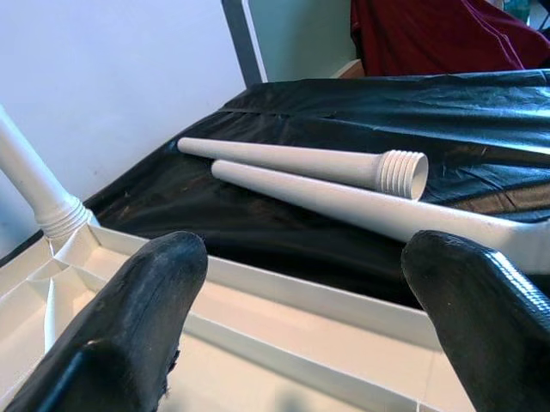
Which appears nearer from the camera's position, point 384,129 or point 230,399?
point 230,399

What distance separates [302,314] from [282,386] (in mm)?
45

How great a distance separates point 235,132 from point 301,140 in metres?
0.139

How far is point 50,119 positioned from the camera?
0.475m

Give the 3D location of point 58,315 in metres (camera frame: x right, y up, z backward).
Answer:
(-0.179, -0.087, -0.276)

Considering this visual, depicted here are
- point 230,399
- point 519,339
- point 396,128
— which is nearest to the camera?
point 519,339

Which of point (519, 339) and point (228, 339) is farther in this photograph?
point (228, 339)

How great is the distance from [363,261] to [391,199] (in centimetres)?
5.9

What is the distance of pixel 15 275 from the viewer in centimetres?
31.7

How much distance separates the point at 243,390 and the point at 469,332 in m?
0.163

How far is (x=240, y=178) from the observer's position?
1.335ft

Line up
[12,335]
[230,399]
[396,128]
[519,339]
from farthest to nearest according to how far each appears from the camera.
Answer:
[396,128], [12,335], [230,399], [519,339]

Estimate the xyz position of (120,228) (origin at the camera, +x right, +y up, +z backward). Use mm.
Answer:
(-179, -25, -386)

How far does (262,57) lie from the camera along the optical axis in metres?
0.870

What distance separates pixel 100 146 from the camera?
0.537m

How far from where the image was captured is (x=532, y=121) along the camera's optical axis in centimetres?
40.0

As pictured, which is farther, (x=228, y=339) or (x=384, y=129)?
(x=384, y=129)

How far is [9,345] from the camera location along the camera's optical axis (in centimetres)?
26.3

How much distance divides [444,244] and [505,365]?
1.18 inches

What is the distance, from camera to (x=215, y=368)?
0.706 feet

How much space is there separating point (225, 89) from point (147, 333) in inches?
29.97

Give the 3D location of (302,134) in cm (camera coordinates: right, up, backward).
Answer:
(3.0, 10.5, -50.7)

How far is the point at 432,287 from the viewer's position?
8.7cm
